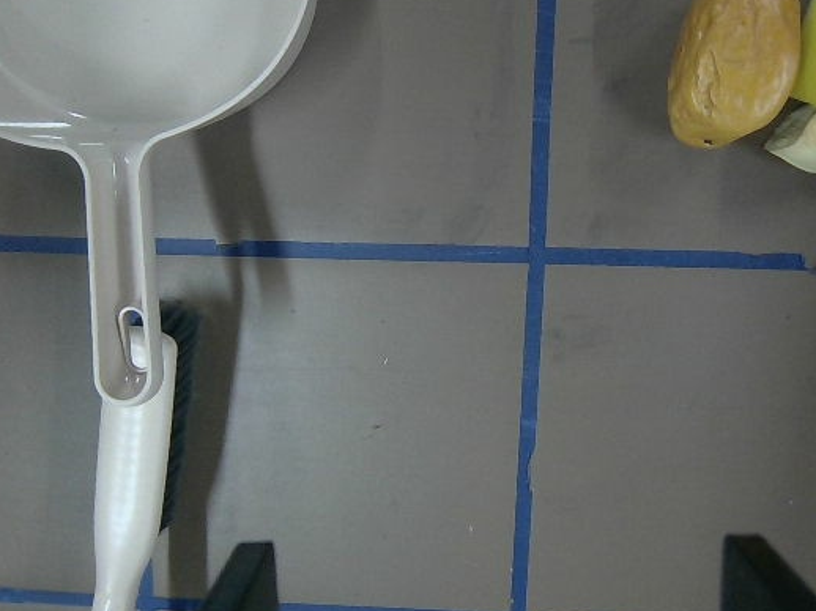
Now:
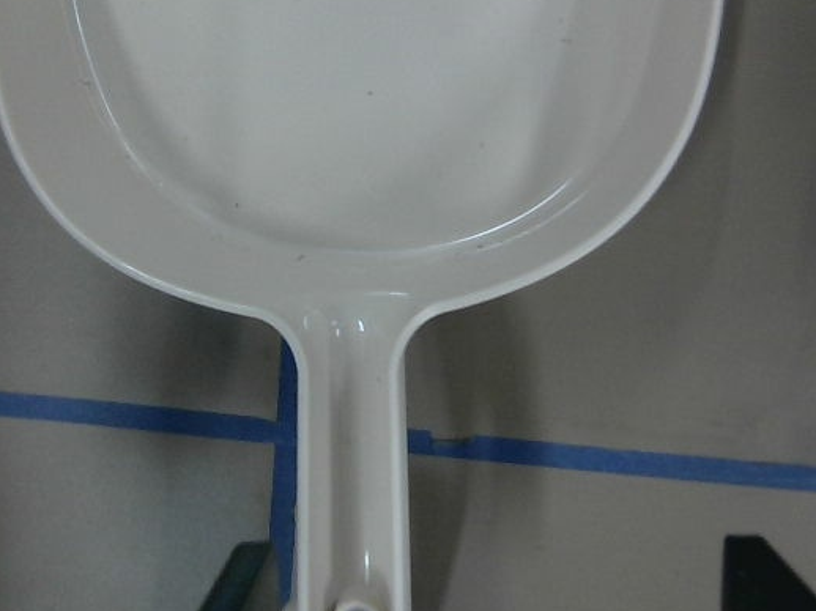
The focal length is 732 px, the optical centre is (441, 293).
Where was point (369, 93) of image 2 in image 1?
[147, 20]
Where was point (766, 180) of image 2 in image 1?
[404, 57]
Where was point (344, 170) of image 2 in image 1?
[137, 72]
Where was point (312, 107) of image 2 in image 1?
[113, 33]
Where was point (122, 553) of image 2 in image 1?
[32, 334]
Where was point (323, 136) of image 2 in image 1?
[122, 50]
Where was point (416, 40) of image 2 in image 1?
out of view
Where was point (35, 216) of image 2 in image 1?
out of view
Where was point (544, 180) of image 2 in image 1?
[260, 68]
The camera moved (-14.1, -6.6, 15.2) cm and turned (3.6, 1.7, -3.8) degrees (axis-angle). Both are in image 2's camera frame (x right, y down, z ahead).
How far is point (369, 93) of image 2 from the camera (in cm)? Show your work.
In image 1: (147, 20)
Lens distortion: small
Without the rotation = (147, 20) rotated by (-3.6, -1.7, 3.8) degrees = (145, 49)
Parallax in x = 145 − 369 = -224 px
Pixels from centre = 145 − 441 = -296 px
Depth = (focal length × move right − pixels from centre × move ahead) / parallax = (732 × (-14.1) − (-296) × 15.2) / (-224) = (-10321.2 − (-4499.2)) / (-224) = -5822 / (-224) = 26.0 cm
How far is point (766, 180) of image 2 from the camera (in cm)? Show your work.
In image 1: (404, 57)
Lens distortion: small
Without the rotation = (404, 57) rotated by (-3.6, -1.7, 3.8) degrees = (397, 104)
Parallax in x = 397 − 766 = -369 px
Pixels from centre = 397 − 441 = -44 px
Depth = (focal length × move right − pixels from centre × move ahead) / parallax = (732 × (-14.1) − (-44) × 15.2) / (-369) = (-10321.2 − (-668.8)) / (-369) = -9652.4 / (-369) = 26.2 cm
